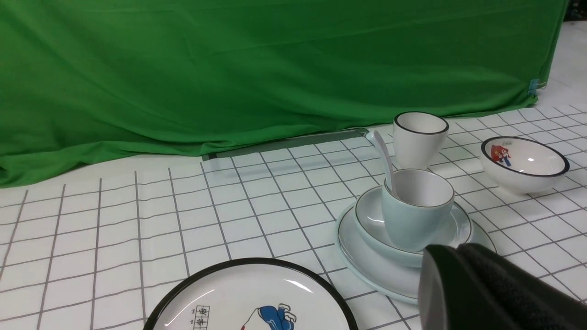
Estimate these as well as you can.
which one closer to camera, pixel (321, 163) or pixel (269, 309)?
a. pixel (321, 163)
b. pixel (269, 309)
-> b
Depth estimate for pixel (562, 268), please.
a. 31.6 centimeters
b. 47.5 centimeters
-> b
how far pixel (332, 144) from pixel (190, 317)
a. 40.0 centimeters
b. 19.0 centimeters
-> a
